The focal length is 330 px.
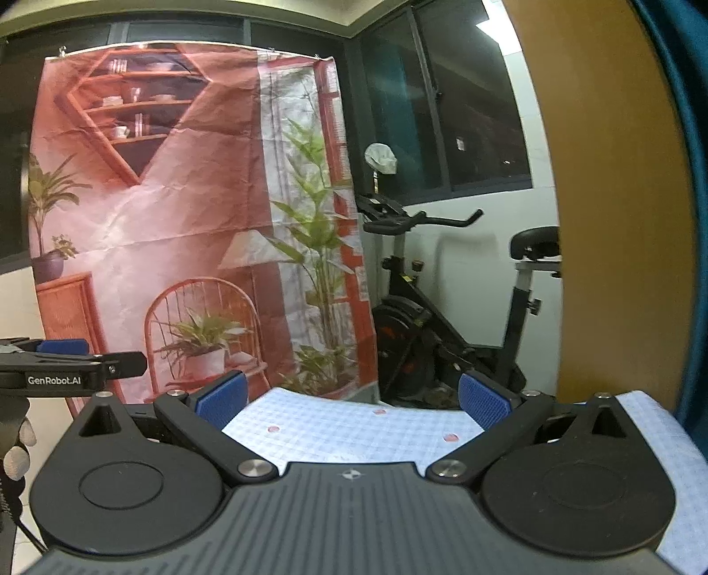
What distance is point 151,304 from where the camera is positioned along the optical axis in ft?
2.962

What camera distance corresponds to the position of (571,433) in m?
0.061

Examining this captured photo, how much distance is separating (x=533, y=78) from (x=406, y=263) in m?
0.985

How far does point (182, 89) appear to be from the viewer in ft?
2.898

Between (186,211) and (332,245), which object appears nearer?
(186,211)

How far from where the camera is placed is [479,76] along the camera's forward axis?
127.5 cm

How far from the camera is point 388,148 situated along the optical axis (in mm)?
1786

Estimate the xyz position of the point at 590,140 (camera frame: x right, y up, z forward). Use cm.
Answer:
(48.0, 30.2, 47.9)

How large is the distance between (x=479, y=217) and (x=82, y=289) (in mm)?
1472

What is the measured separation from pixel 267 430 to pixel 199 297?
56.2 cm

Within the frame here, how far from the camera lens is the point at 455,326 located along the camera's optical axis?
1.576 metres

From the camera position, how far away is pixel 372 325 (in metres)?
1.443

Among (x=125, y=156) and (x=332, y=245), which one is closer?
(x=125, y=156)

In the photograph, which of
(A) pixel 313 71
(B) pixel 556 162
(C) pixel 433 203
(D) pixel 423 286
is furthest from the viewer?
(D) pixel 423 286

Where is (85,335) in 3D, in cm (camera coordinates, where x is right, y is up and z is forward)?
(-80.2, -13.4, 75.5)

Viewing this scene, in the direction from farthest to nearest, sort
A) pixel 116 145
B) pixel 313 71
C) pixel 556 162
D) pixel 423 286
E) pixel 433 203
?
1. pixel 423 286
2. pixel 433 203
3. pixel 313 71
4. pixel 116 145
5. pixel 556 162

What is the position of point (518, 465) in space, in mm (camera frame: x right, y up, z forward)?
(33, -35, 53)

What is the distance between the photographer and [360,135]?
74.62 inches

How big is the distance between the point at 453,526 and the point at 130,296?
3.506ft

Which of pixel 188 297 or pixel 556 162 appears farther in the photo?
pixel 188 297

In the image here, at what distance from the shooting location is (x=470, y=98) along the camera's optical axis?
4.453 feet

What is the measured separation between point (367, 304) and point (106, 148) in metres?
1.192

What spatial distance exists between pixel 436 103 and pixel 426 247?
79.6 centimetres
